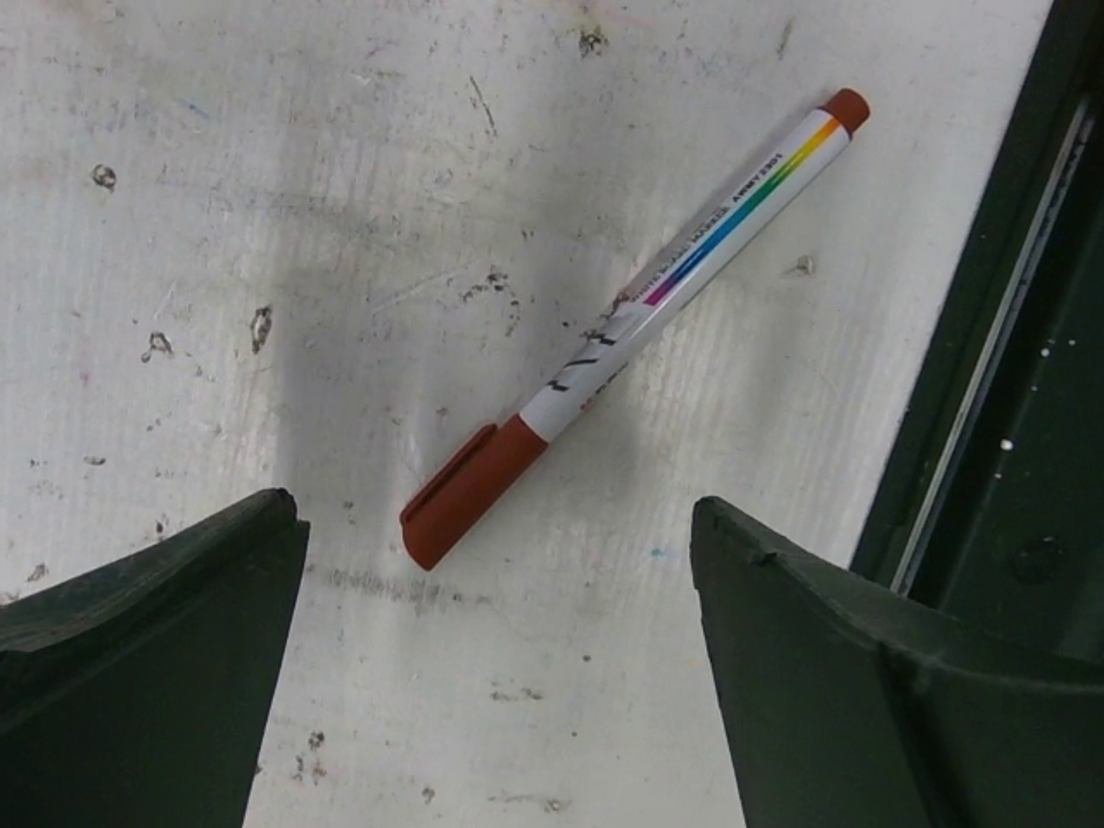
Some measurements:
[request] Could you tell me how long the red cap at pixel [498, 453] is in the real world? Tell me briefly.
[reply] Estimated 4.1 centimeters.
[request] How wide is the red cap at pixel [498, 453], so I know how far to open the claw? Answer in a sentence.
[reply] I'd say 1.5 centimeters.
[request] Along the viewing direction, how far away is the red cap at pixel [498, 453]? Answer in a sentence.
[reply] That's 17.4 centimeters.
